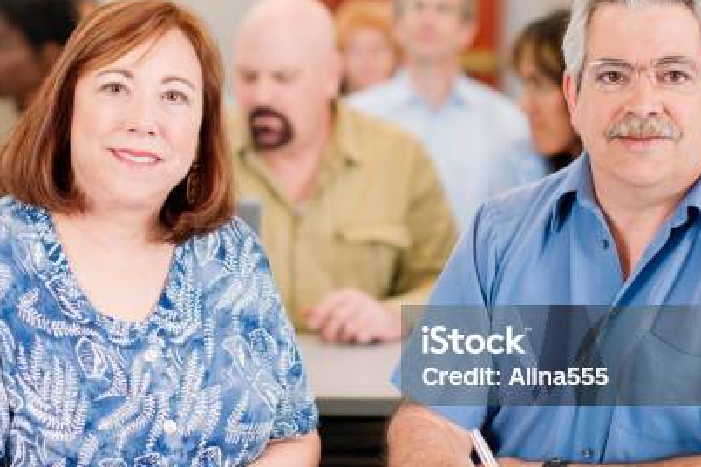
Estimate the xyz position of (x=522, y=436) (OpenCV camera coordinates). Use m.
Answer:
(0.24, 0.29, 1.99)

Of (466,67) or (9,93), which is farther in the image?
(466,67)

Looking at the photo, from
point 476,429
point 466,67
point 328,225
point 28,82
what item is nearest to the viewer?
point 476,429

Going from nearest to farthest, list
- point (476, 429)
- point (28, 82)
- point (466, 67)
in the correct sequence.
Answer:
point (476, 429)
point (28, 82)
point (466, 67)

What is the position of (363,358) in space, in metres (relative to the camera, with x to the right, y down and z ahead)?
(0.03, 0.25, 2.87)

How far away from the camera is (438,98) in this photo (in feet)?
16.6

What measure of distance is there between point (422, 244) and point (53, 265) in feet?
5.79

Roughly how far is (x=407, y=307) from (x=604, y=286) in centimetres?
104

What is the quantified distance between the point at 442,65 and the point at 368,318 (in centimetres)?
226

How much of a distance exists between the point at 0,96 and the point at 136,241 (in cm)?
284

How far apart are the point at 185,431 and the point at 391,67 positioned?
172 inches

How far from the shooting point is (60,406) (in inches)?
70.2

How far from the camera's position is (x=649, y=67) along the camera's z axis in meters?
1.92

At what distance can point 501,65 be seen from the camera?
7.55m

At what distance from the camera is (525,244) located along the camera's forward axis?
2035 millimetres

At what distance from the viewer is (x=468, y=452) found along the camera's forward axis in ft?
6.48

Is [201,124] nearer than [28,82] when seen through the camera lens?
Yes

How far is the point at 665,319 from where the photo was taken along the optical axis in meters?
1.94

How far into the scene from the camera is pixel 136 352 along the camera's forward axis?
1.83 meters

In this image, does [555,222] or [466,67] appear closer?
[555,222]

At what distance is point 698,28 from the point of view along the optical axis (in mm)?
1934

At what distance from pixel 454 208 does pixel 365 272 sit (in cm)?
137

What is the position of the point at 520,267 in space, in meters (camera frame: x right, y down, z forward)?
(0.24, 0.05, 2.03)
